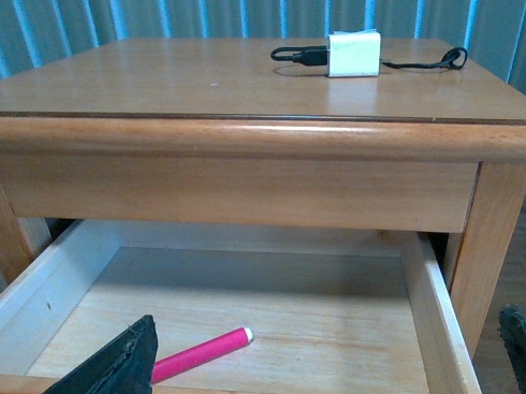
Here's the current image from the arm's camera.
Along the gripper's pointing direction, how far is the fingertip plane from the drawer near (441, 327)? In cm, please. 16.2 centimetres ahead.
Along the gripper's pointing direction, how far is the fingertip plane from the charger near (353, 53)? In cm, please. 33.9 centimetres ahead.
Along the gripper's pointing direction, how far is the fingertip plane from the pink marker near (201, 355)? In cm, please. 18.7 centimetres ahead.
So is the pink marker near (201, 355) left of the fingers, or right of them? Confirmed: left.
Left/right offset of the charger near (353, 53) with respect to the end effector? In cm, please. 4.9 centimetres to the right or so.
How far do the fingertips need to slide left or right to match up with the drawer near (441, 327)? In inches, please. Should be 4.1 inches to the right.
